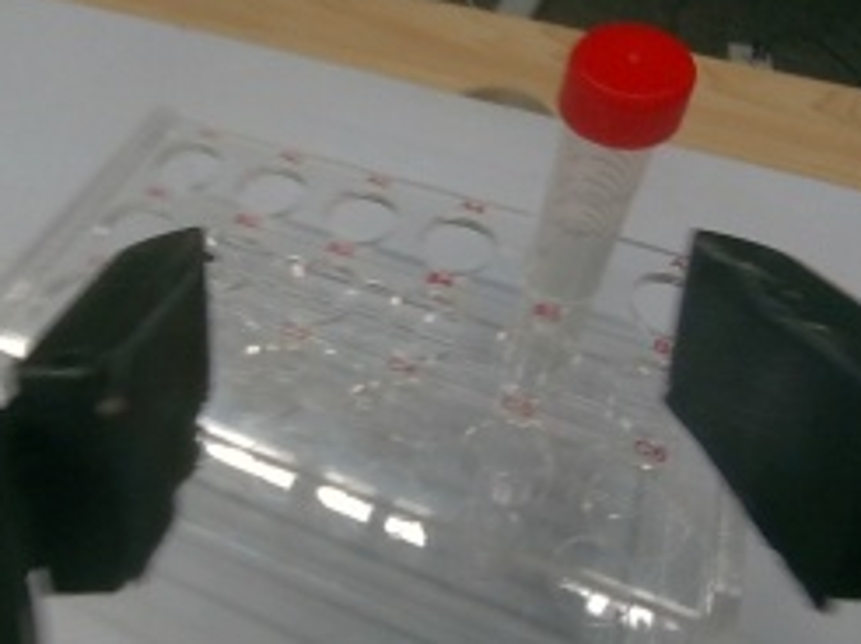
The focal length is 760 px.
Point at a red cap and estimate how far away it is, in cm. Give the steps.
Pixel: (631, 71)
Edges: (607, 146), (647, 26)
Size in the image = sqrt((647 - 607)^2 + (146 - 26)^2) = 126 px
Physical size ≈ 2.2 cm
Distance from the camera = focal length * physical size / size in the image = 760 * 2.2 / 126 = 13.3 cm
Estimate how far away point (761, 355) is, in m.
0.08
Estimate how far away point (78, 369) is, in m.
0.07
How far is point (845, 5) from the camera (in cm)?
146.7
